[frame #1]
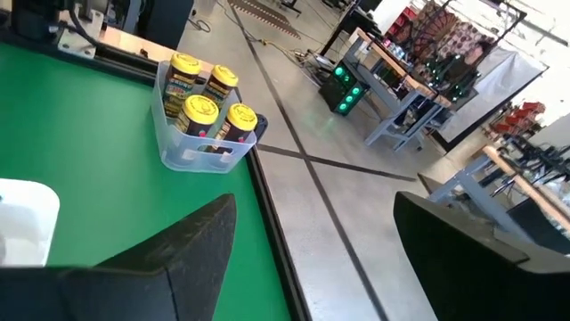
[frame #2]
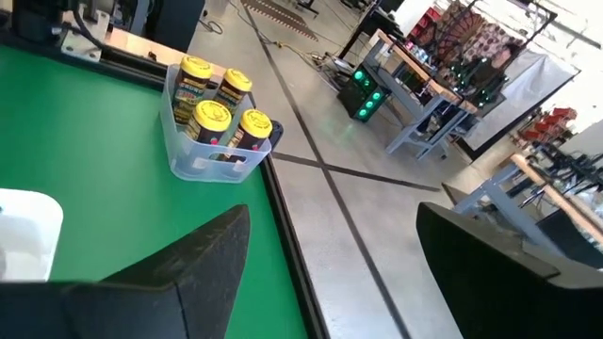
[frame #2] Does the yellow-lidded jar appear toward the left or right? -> left
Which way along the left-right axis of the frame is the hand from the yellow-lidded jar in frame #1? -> right
